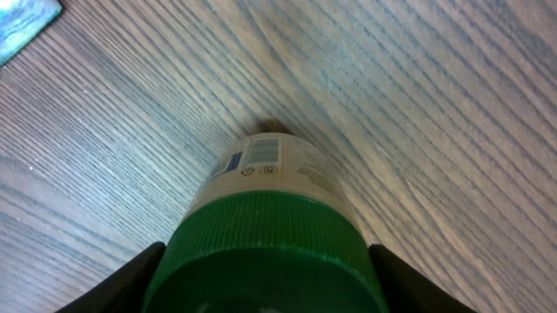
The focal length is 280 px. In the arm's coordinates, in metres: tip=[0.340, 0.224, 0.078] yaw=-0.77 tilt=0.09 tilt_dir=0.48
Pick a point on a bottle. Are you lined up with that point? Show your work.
Bottle: pixel (260, 177)
Going straight down, the gripper lands at: (272, 166)
Error right in the picture: about -0.005 m
Error up in the picture: about 0.028 m (as if seen from straight overhead; perspective puts the point's pixel below the landing spot)
Picture right, in the arm's axes = (cos(yaw), sin(yaw)) = (cos(-0.77), sin(-0.77)) = (0.718, -0.696)
Picture up, in the arm's axes = (-sin(yaw), cos(yaw)) = (0.696, 0.718)
Move = error right * picture right + error up * picture up = -0.005 * (0.718, -0.696) + 0.028 * (0.696, 0.718) = (0.016, 0.024) m
New position = tip + move = (0.340, 0.224) + (0.016, 0.024) = (0.356, 0.248) m
Distance to move = sqrt(0.016^2 + 0.024^2) = 0.029 m
Lined up (within 0.02 m)? 0.029 >= 0.02, so no
